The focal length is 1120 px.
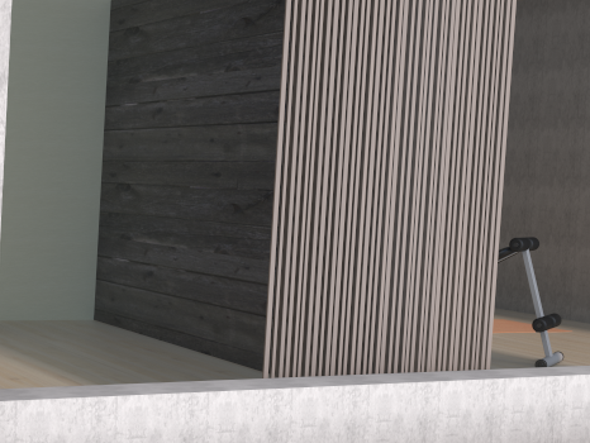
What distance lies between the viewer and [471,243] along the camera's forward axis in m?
4.56

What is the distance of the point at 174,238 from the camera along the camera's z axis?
6.61 m

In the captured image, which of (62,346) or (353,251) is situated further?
(62,346)

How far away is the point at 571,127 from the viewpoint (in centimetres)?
980

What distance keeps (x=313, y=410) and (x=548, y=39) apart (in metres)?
6.87

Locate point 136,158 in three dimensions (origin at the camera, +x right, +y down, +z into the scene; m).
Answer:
(-1.00, -0.40, 7.05)

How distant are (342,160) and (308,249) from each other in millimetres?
358

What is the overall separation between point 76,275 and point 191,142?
1499 mm

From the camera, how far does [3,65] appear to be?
3182mm

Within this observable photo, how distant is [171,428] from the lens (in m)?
3.58

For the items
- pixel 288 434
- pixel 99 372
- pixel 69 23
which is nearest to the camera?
pixel 288 434

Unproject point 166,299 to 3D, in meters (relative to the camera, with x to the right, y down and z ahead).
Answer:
(-0.77, 0.47, 6.66)

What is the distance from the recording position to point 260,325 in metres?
5.83

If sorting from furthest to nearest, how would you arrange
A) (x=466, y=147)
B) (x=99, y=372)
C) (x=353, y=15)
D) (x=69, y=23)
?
(x=69, y=23), (x=99, y=372), (x=466, y=147), (x=353, y=15)

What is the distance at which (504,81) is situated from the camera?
15.1 ft

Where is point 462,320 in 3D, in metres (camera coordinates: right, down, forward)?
(0.67, 0.40, 4.58)

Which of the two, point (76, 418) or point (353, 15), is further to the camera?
point (353, 15)

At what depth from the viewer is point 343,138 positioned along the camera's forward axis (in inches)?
164

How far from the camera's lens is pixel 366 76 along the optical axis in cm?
426

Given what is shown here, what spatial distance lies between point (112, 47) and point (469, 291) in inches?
145

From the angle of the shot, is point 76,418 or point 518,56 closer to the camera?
point 76,418

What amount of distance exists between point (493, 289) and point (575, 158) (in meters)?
5.39

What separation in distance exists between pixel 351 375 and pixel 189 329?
2.36 meters
